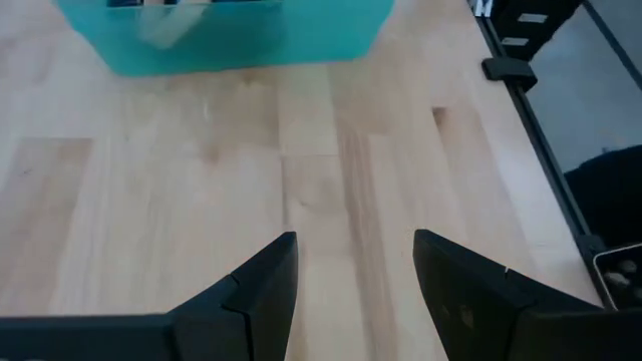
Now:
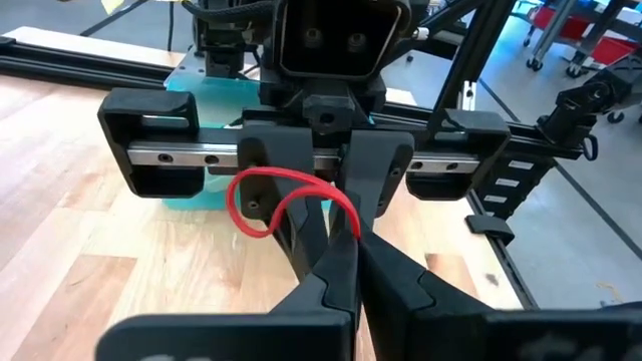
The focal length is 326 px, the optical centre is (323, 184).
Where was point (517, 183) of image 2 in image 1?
[544, 17]
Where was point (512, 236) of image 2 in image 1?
[534, 80]
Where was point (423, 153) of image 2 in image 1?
out of view
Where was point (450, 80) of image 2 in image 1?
out of view
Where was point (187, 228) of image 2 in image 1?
[146, 98]
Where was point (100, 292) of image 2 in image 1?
[58, 179]
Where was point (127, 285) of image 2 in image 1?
[88, 169]
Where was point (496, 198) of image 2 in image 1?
[515, 40]
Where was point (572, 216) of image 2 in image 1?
[590, 62]
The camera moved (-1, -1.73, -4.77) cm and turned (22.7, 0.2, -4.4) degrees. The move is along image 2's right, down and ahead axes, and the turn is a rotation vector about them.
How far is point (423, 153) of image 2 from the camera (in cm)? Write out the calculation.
In image 1: out of view, so can't triangulate
Depth by eye ≈ 16.6 cm
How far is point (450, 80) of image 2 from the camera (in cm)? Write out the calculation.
In image 1: out of view, so can't triangulate
Depth by eye ≈ 50.4 cm
